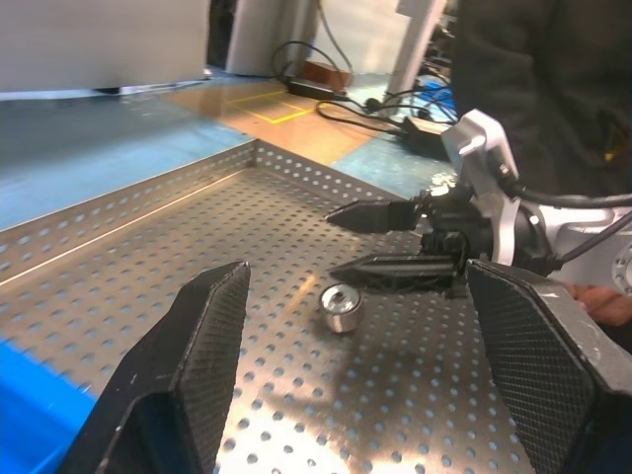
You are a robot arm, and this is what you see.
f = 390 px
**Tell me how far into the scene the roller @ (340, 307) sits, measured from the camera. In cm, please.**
The roller @ (340, 307) sits about 30.3 centimeters away.

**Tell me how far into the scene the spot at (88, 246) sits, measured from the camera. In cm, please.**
The spot at (88, 246) sits about 31.9 centimeters away.

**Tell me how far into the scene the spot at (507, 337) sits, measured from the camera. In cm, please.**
The spot at (507, 337) sits about 8.5 centimeters away.

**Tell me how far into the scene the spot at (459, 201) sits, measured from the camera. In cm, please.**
The spot at (459, 201) sits about 27.5 centimeters away.

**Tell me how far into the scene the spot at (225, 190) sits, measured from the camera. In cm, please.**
The spot at (225, 190) sits about 46.4 centimeters away.

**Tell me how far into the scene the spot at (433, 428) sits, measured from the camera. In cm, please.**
The spot at (433, 428) sits about 25.1 centimeters away.

